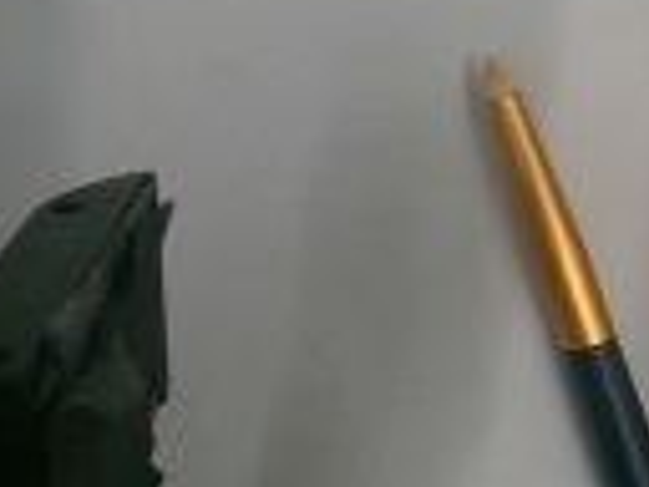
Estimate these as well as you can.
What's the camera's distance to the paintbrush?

Approximately 0.149 metres.

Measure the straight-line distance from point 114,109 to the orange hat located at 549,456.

The camera can't see the orange hat from here.

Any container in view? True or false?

false

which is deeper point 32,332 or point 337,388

That's point 337,388.

